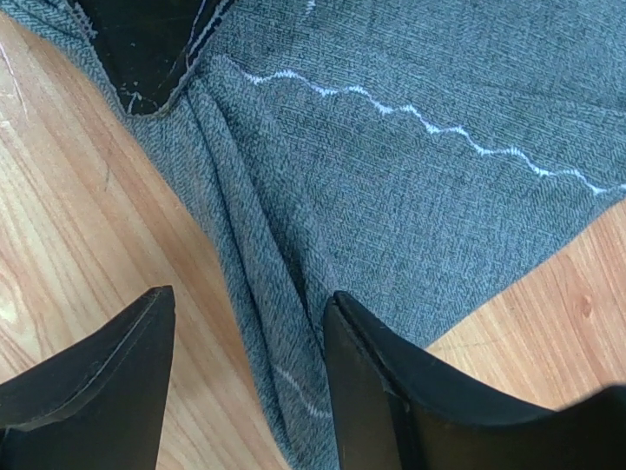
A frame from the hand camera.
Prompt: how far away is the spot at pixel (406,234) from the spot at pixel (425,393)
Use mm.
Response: 131 millimetres

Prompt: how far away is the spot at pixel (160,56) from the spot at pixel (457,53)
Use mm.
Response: 124 millimetres

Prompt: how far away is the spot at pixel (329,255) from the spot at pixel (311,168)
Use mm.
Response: 31 millimetres

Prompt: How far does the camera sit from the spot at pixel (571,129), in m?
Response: 0.231 metres

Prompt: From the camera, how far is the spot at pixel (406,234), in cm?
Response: 21.0 centimetres

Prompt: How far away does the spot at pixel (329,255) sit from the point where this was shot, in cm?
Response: 19.8 centimetres

